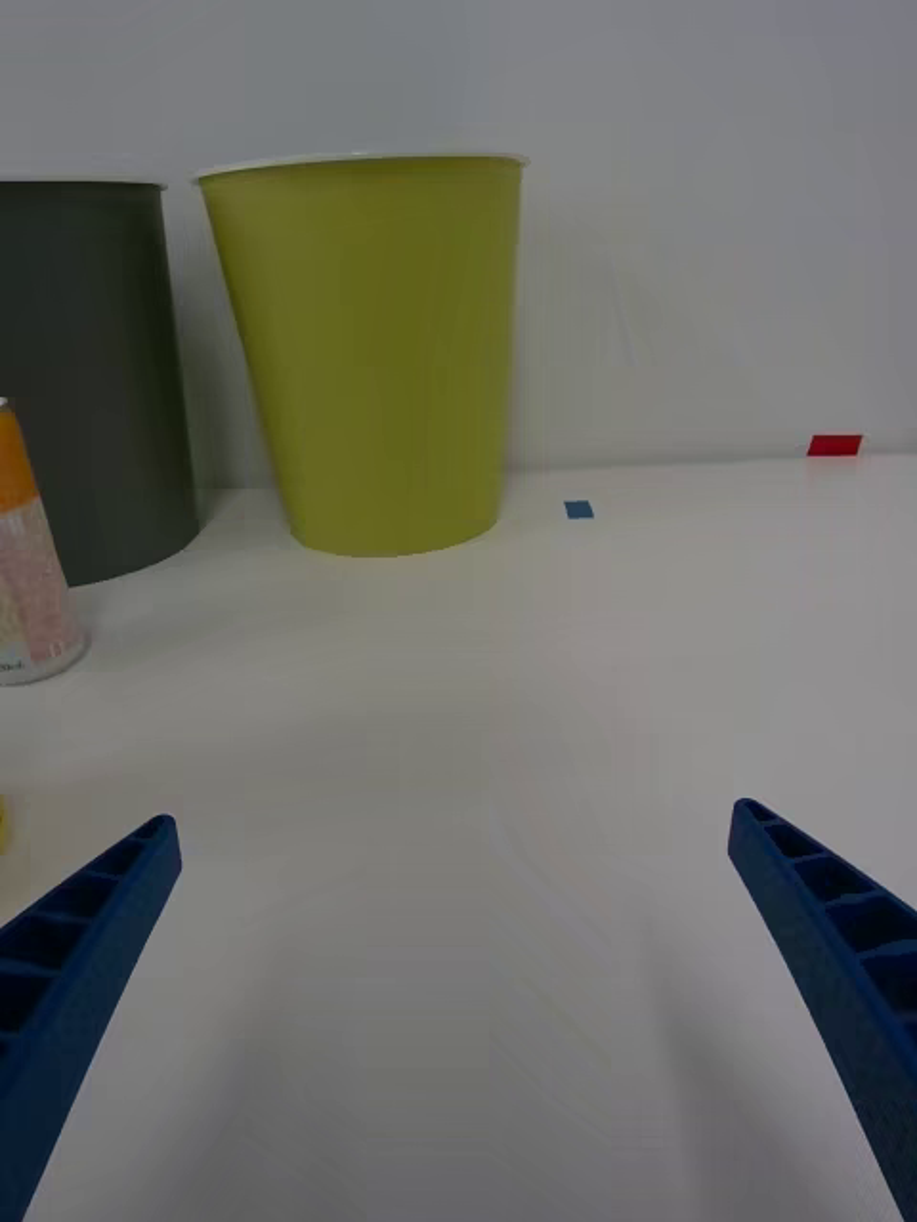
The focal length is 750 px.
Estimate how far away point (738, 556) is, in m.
0.47
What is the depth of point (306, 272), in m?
0.41
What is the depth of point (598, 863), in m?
0.25
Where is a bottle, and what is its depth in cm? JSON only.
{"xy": [37, 621], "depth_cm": 36.7}
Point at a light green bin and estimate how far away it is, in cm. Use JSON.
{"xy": [377, 337], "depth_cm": 43.1}
